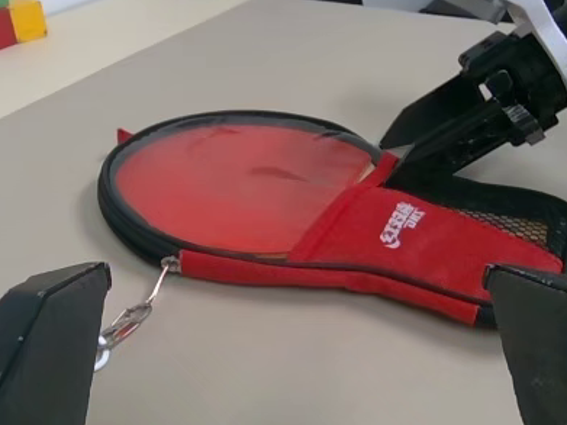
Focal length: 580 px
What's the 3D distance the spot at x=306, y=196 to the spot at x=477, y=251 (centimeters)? Estimated: 10.9 centimeters.
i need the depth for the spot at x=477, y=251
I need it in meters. Its depth is about 0.297 meters.
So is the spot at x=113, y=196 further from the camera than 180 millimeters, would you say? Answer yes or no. Yes.
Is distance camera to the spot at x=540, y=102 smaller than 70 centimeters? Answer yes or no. Yes.
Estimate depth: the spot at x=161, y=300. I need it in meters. It's roughly 0.292 meters from the lens.
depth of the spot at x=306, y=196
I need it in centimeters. Looks like 35.8 centimeters.
